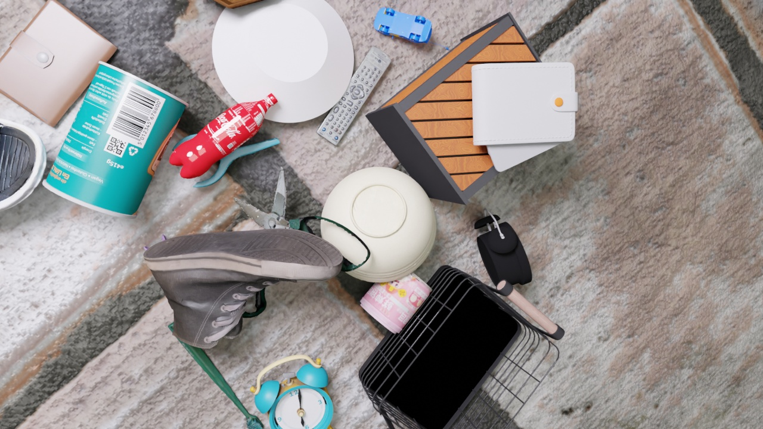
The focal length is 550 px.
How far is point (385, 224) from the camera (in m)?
0.638
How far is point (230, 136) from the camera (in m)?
0.618
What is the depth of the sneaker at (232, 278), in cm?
63.4
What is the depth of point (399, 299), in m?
0.691
